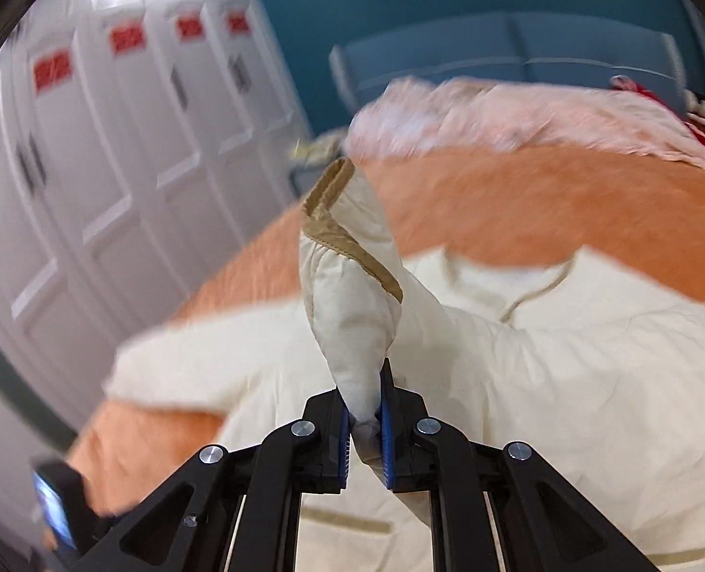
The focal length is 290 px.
pixel (194, 262) observed depth = 47.0 inches
which nearer pixel (161, 207) or pixel (297, 444) = pixel (297, 444)
pixel (572, 254) to pixel (413, 235) dist = 10.6 inches
range to pixel (413, 235) = 19.9 inches
pixel (572, 254)/pixel (340, 289) farther from lens = pixel (572, 254)
range pixel (297, 444) to pixel (194, 262) = 52.4 inches
pixel (304, 354) camera depth = 12.3 inches
distance between pixel (304, 354) and pixel (340, 289) = 9.2 inches
